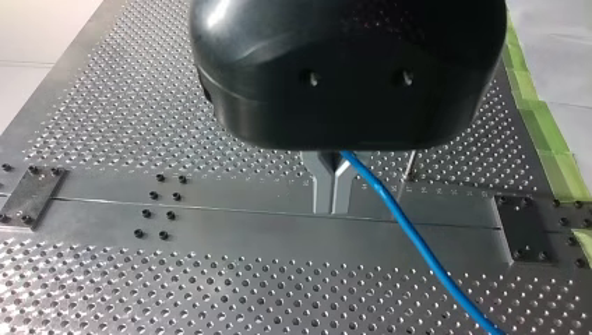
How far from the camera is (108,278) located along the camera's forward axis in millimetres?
479

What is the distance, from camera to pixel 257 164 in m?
0.597

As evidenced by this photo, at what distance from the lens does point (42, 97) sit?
2.241ft

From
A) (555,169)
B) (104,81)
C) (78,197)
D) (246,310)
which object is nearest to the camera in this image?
(246,310)

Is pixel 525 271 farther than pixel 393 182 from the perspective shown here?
No

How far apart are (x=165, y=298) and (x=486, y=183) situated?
43.8cm

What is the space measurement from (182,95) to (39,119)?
0.214m

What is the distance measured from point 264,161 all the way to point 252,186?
0.162 feet

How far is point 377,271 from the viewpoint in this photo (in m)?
0.492

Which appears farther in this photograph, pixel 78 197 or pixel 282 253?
pixel 78 197

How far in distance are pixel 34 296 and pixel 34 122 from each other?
0.303 m

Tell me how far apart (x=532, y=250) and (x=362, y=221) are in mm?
204

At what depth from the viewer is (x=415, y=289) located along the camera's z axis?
18.83 inches

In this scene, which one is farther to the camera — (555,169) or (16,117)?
(16,117)

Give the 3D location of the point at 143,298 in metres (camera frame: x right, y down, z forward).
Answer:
(-0.172, 0.128, 0.464)

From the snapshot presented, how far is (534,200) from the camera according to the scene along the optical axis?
56.4 centimetres

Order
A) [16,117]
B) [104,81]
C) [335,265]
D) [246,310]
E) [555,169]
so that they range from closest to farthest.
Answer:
1. [246,310]
2. [335,265]
3. [555,169]
4. [16,117]
5. [104,81]

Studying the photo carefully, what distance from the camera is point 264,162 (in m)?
0.601

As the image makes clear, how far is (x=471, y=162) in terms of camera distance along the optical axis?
608 mm

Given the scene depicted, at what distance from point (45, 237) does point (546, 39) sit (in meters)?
0.925

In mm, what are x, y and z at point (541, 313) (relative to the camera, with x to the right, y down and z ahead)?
(261, 144, 463)

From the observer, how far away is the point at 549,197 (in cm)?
57.0

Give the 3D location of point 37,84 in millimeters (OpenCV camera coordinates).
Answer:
(-437, -160, 705)
